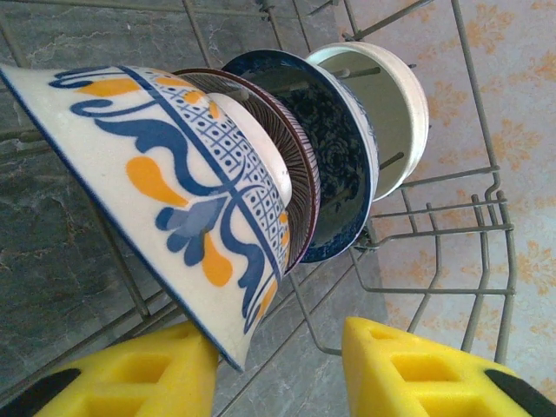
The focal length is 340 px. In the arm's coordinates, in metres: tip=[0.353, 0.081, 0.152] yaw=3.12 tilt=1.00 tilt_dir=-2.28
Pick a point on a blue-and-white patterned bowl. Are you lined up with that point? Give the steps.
Blue-and-white patterned bowl: at (331, 115)
Spot straight below the gripper: (106, 312)
Error right in the image ≈ 0.045 m
Error up in the image ≈ 0.090 m
Image right, in the arm's axes = (cos(yaw), sin(yaw)) = (cos(3.12), sin(3.12)) = (-1.000, 0.022)
Image up, in the arm's axes = (-sin(yaw), cos(yaw)) = (-0.022, -1.000)
Move = error right × image right + error up × image up = 0.045 × (-1.000, 0.022) + 0.090 × (-0.022, -1.000) = (-0.047, -0.089) m
Target = tip + move = (0.353, 0.081) + (-0.047, -0.089) = (0.306, -0.008) m
Distance to move = √((-0.047)² + (-0.089)²) = 0.101 m
Lined up (within 0.02 m)? 0.101 ≥ 0.02, so no
